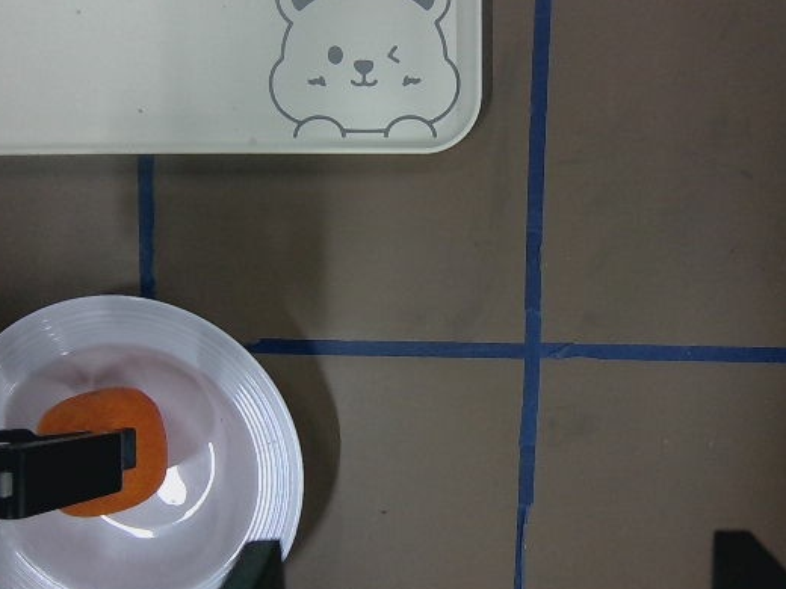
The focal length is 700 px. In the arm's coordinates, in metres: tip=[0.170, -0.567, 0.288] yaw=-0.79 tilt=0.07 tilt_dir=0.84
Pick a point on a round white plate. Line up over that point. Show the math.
Round white plate: at (114, 580)
Where the gripper would land: (464, 367)
Gap right in the image ≈ -0.226 m
Gap up in the image ≈ -0.131 m
Image right, in the arm's axes = (cos(yaw), sin(yaw)) = (cos(-0.79), sin(-0.79)) = (0.704, -0.710)
Image up, in the arm's axes = (-sin(yaw), cos(yaw)) = (0.710, 0.704)
Move = gap right × image right + gap up × image up = -0.226 × (0.704, -0.710) + (-0.131) × (0.710, 0.704) = (-0.252, 0.068) m
Target = tip + move = (0.170, -0.567) + (-0.252, 0.068) = (-0.082, -0.499) m
Length of the move = √((-0.252)² + 0.068²) = 0.261 m
Lined up before the move (within 0.02 m)? 0.261 ≥ 0.02, so no
